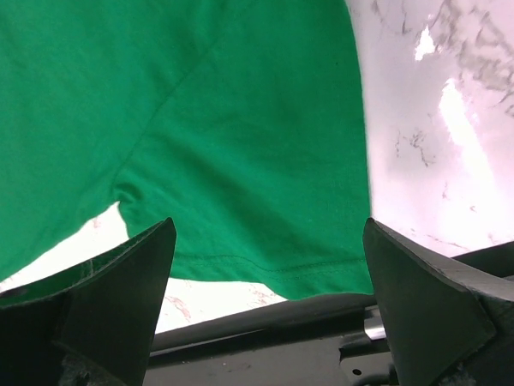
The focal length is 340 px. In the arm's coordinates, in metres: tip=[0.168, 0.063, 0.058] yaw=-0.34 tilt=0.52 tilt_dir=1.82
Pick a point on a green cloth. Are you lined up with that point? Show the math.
Green cloth: pixel (193, 99)
Spot straight below the gripper: (294, 183)
Gap right in the picture: about -0.058 m
Gap up in the picture: about 0.044 m
Picture right, in the arm's axes = (cos(yaw), sin(yaw)) = (cos(-0.34), sin(-0.34)) = (0.943, -0.333)
Picture up, in the arm's axes = (-sin(yaw), cos(yaw)) = (0.333, 0.943)
Move = gap right * picture right + gap up * picture up = -0.058 * (0.943, -0.333) + 0.044 * (0.333, 0.943) = (-0.040, 0.061) m
Target = tip + move = (0.168, 0.063) + (-0.040, 0.061) = (0.128, 0.124) m
Distance to move = sqrt((-0.040)^2 + 0.061^2) = 0.073 m
Lined up (within 0.02 m)? 0.073 >= 0.02, so no
